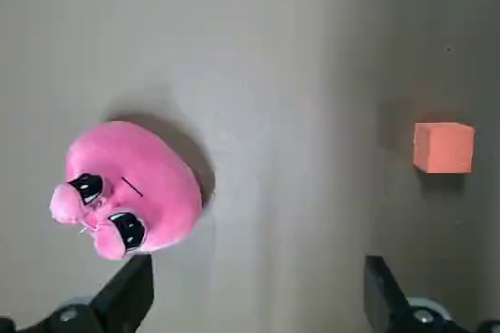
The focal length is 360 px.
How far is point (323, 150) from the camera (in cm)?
55.3
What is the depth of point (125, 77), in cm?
53.4
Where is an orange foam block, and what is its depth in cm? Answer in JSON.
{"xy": [443, 144], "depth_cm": 48.8}
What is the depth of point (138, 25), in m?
0.518
